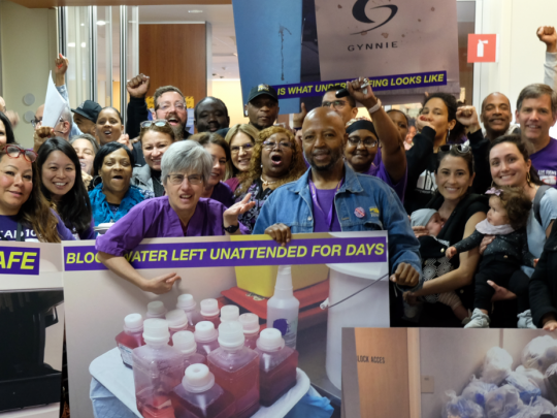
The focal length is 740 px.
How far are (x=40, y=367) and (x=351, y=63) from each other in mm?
1855

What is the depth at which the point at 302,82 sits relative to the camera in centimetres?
340

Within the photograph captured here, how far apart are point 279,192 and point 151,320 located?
2.60 ft

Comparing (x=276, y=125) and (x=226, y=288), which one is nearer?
(x=226, y=288)

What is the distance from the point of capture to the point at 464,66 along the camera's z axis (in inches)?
377

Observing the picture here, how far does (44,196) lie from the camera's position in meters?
3.28

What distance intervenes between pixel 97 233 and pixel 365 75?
4.64ft

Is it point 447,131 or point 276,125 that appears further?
point 447,131

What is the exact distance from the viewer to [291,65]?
3398 mm

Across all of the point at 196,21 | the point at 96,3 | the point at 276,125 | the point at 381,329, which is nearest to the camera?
the point at 381,329

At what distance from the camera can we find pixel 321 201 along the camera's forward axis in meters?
3.06

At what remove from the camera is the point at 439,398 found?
247 cm

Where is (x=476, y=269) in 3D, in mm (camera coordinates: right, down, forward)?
(867, 269, 3305)

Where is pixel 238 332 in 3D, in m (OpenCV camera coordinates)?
(-0.15, 0.45, 2.70)

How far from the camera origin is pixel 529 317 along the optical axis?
3064mm

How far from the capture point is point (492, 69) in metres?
8.92

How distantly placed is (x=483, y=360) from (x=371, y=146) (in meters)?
1.17

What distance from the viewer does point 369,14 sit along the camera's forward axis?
3.34 m

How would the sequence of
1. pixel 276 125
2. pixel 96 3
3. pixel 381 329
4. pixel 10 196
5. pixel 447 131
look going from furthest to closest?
pixel 96 3 > pixel 447 131 > pixel 276 125 > pixel 10 196 > pixel 381 329

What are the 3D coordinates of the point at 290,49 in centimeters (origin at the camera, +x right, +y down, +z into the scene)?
(5, -72, 339)

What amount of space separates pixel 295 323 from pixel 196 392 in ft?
1.45

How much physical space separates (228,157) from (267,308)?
171 centimetres

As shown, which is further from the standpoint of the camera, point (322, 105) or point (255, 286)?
point (322, 105)
